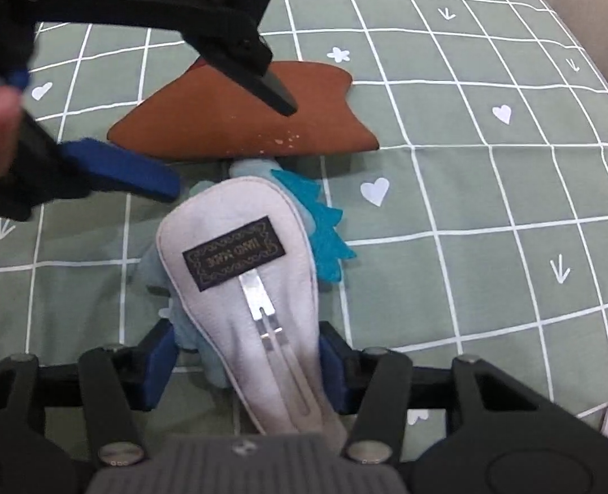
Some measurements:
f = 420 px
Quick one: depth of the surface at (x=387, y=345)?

6.7 in

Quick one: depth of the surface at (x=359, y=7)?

10.2 in

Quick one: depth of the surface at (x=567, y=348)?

6.8 in

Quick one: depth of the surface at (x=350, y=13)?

10.1 in

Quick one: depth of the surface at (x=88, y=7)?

3.3 in

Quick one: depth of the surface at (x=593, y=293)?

7.3 in

